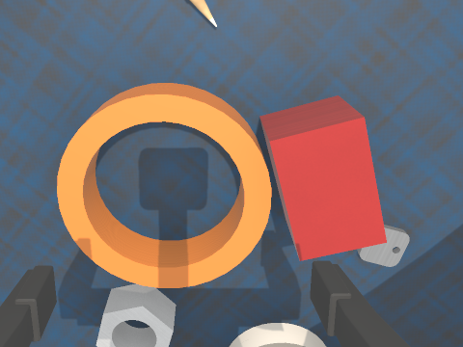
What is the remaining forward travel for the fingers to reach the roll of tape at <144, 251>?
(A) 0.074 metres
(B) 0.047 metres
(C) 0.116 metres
A

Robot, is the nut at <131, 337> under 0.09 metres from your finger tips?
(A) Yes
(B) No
B

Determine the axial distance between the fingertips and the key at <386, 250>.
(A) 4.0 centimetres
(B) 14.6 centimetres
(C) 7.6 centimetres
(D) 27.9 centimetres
C

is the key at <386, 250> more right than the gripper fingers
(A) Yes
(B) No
A

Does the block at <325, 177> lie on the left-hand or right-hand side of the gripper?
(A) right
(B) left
A

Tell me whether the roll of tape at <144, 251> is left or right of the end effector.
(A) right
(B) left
B

